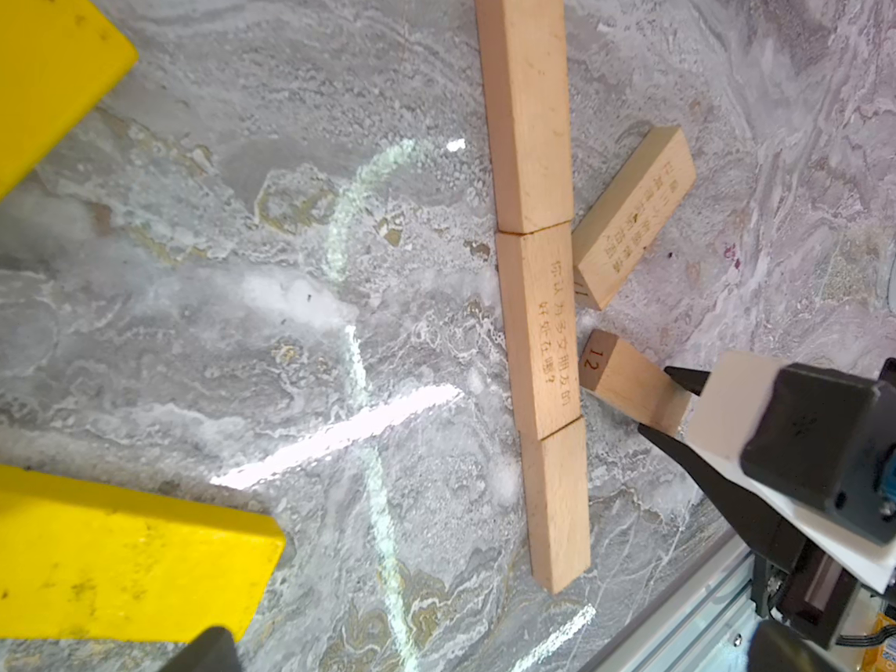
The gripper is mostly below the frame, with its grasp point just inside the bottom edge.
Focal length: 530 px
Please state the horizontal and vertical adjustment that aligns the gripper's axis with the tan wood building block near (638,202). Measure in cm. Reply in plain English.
I'd say 5.7 centimetres right and 4.2 centimetres up.
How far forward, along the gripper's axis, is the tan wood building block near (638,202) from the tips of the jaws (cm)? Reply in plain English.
That'd be 14.9 centimetres.
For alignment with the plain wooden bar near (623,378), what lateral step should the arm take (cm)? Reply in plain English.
From here, 5.6 centimetres right.
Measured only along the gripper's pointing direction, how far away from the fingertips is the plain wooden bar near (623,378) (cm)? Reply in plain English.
13.7 centimetres ahead.
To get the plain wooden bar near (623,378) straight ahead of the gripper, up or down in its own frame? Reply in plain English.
Go down.
